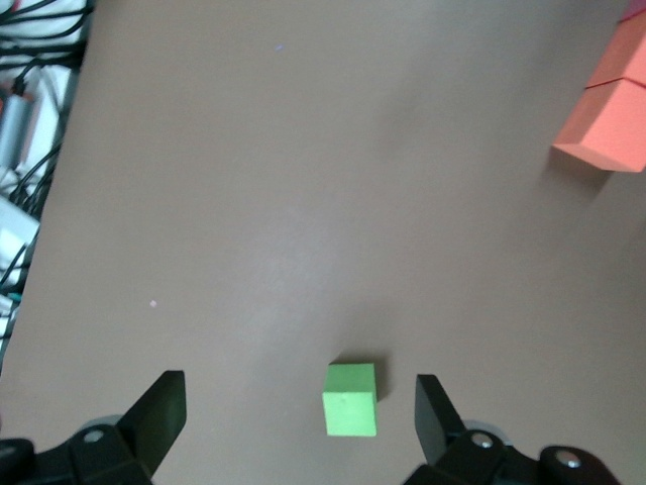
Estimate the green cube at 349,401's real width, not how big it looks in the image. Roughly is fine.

6 cm

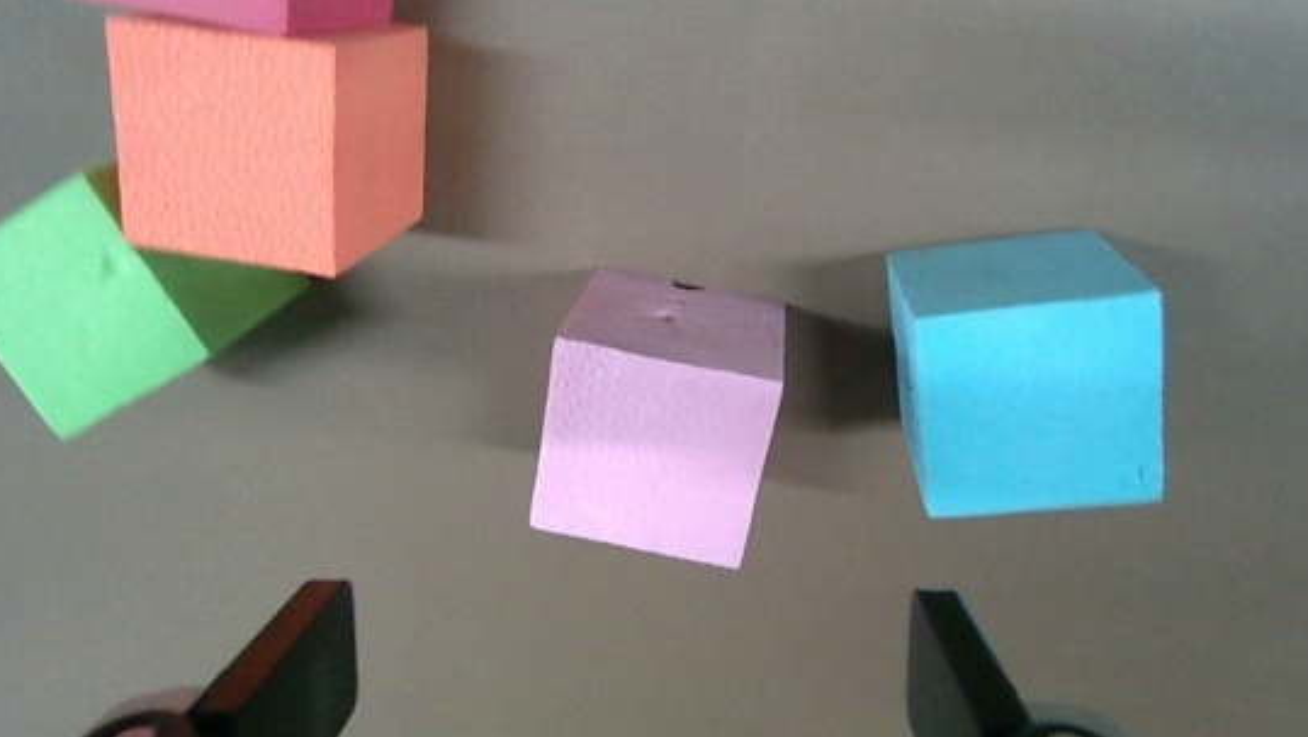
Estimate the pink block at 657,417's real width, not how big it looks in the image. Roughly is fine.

6 cm

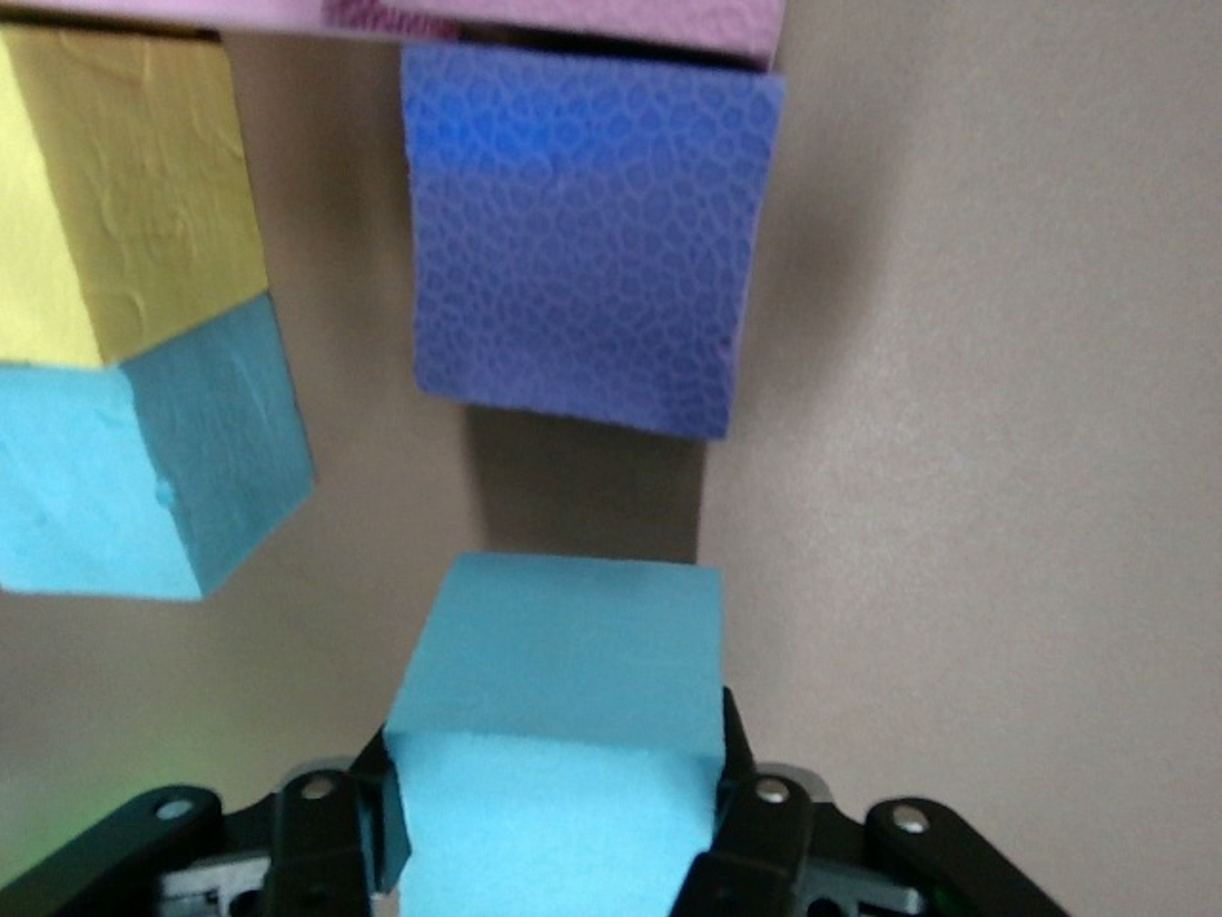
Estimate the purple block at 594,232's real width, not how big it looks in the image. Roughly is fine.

6 cm

